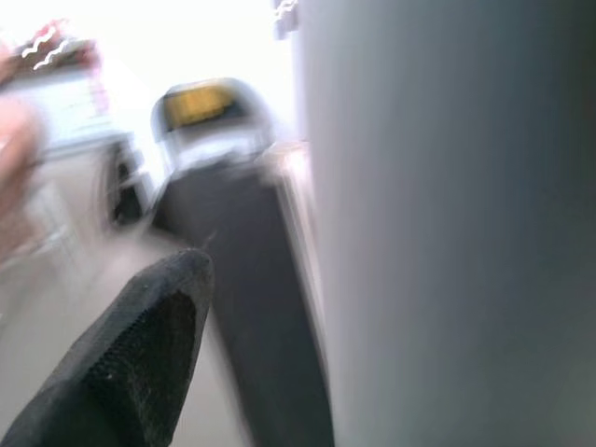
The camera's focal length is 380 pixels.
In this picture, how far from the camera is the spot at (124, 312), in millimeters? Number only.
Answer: 70
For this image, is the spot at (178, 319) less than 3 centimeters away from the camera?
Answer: no
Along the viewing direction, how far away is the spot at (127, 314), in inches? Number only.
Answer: 2.7
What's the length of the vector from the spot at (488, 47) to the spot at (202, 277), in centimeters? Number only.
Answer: 6.9
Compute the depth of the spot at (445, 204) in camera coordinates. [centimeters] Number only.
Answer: 5.1
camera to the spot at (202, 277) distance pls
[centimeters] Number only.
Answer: 8.6
